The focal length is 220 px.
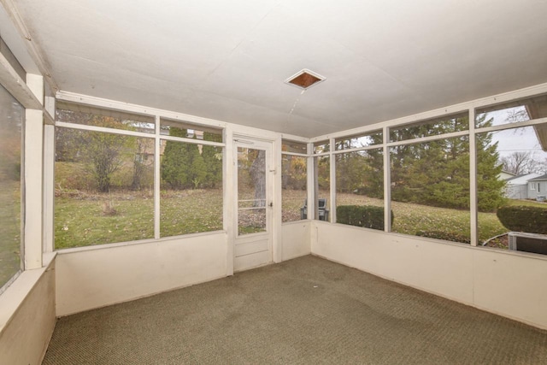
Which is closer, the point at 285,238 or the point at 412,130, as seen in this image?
the point at 412,130

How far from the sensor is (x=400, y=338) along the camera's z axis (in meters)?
2.08

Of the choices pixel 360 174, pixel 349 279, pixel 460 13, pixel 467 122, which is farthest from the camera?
pixel 360 174

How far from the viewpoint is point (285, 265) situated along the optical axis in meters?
4.09

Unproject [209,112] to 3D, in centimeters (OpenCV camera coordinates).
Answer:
(-91, -100, 318)

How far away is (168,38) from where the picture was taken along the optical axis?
1.57 meters

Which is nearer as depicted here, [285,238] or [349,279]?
[349,279]

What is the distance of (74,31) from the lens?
148cm

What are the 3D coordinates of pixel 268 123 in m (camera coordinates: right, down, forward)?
(-0.08, -0.99, 3.73)

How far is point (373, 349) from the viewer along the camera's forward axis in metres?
1.96

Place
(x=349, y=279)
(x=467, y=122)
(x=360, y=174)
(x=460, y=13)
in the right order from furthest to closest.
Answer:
1. (x=360, y=174)
2. (x=349, y=279)
3. (x=467, y=122)
4. (x=460, y=13)

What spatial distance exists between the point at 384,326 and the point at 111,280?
3.14 meters

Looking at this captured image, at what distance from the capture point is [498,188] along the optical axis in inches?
106

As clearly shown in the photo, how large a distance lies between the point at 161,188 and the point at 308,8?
279 cm

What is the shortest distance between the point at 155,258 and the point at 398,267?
3.50 meters

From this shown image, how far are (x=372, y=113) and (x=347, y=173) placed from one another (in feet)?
4.68

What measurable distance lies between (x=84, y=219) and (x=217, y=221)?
1.69 m

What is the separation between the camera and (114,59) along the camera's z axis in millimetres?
1828

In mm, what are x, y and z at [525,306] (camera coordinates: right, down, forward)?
(2636, 1298, 2326)

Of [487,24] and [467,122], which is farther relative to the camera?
[467,122]

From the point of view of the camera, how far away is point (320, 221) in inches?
184

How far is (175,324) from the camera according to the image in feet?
7.61

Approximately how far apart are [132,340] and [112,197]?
65.6 inches
